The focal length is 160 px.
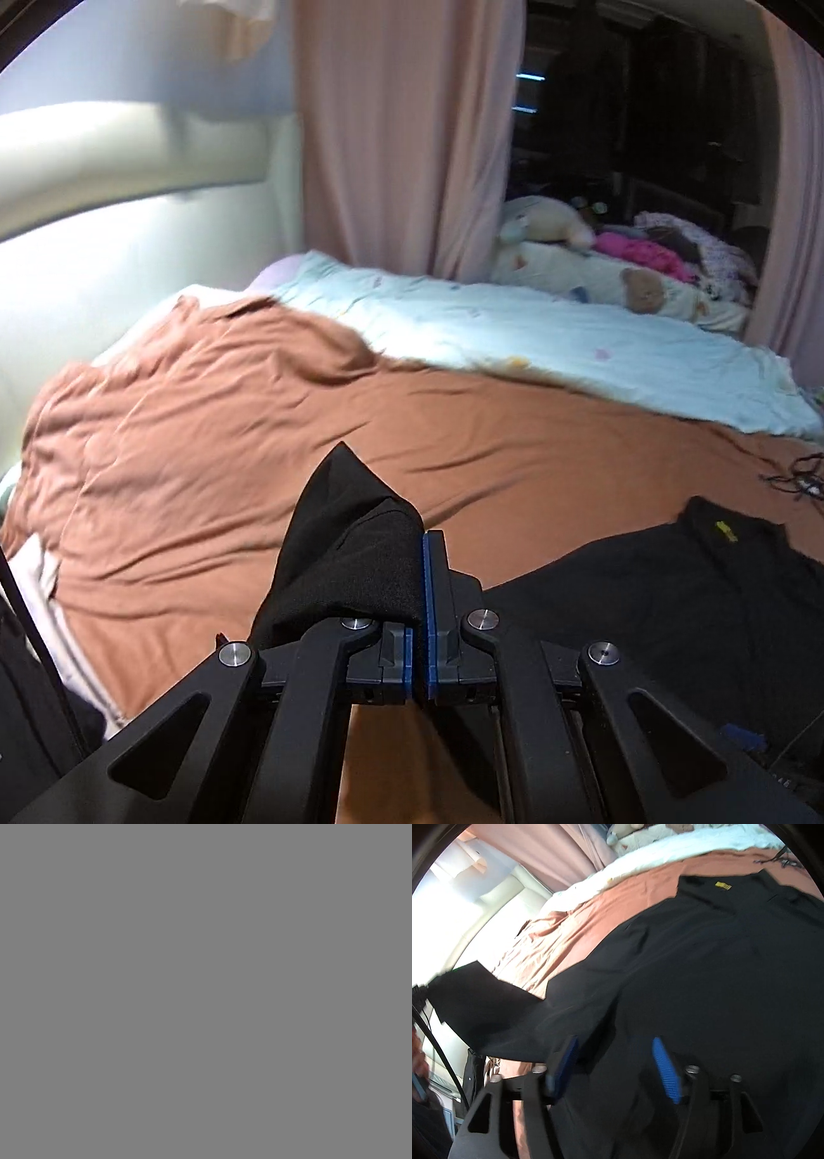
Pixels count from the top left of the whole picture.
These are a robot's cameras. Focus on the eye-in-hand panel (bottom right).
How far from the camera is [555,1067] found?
72 mm

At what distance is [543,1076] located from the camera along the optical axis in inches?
2.58

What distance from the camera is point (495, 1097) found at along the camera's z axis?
0.148 ft

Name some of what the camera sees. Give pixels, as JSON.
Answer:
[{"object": "orange sheet", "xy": [576, 927]}, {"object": "large black garment", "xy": [708, 979]}]

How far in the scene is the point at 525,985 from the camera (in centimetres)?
40.2

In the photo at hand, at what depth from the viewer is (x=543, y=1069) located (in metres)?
0.07

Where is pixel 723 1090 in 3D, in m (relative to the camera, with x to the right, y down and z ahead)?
(0.048, 0.041, 0.052)

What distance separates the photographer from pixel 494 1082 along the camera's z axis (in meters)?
0.05

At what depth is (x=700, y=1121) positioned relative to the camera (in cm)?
3.9

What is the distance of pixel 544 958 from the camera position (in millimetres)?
419
